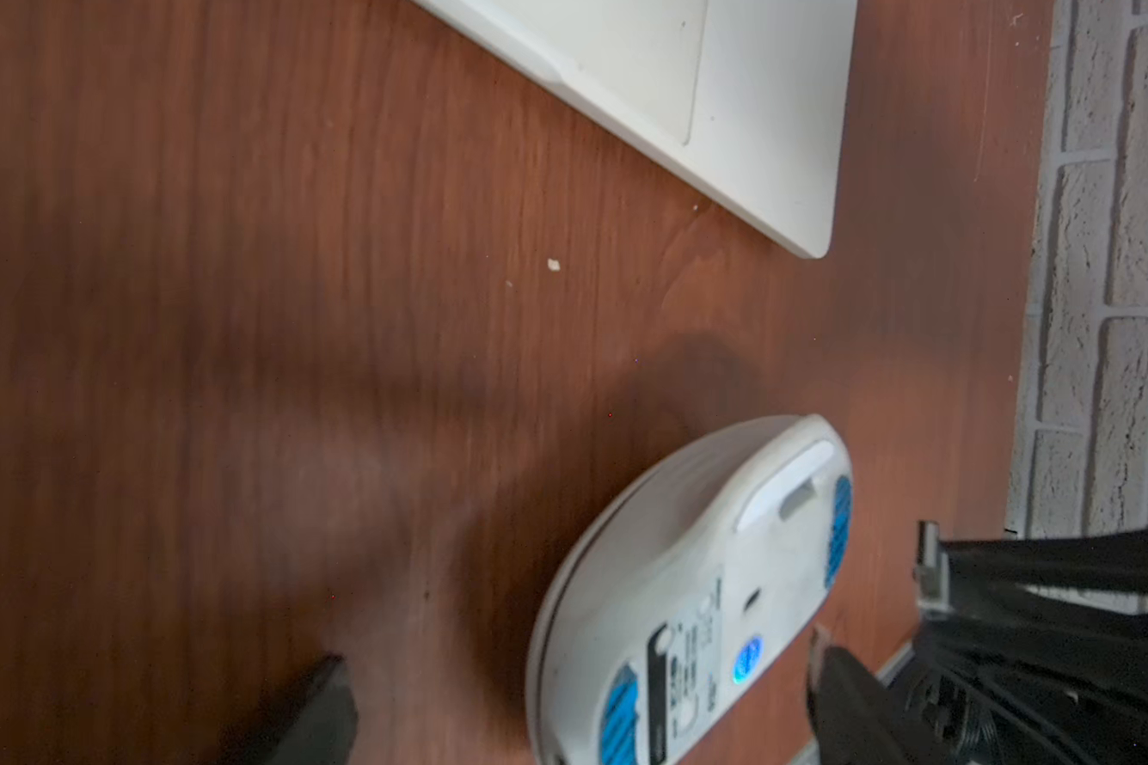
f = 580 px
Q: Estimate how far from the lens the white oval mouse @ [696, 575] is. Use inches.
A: 4.6 in.
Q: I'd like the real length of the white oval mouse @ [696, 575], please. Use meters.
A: 0.099 m.
